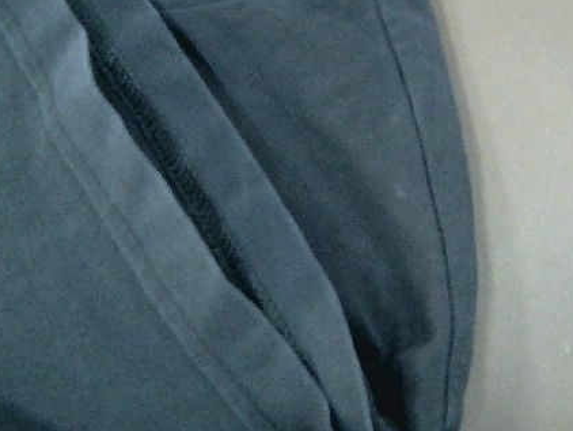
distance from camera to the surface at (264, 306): 0.17 m
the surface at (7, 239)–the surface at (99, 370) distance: 0.05 m
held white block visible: no
